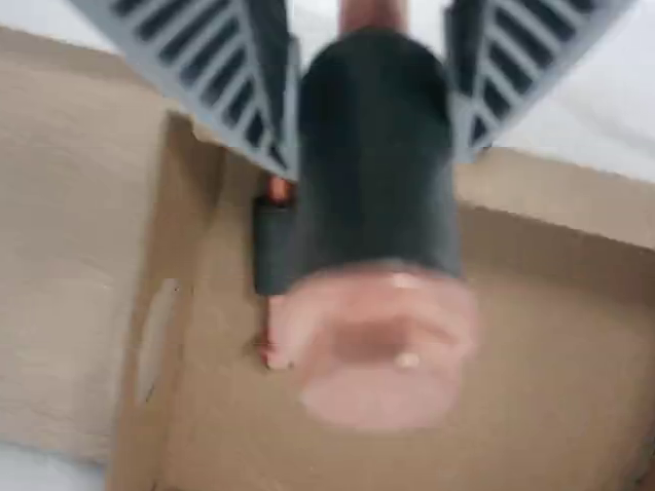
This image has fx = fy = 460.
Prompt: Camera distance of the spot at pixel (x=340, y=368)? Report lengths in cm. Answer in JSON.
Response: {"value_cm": 9.1}

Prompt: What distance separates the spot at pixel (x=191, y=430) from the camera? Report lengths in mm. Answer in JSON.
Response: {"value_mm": 274}

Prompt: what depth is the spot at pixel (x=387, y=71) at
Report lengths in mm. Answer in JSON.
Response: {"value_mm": 114}

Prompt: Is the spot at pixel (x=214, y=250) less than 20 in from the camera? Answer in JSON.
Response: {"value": true}

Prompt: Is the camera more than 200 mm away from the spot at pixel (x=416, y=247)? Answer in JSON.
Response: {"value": false}

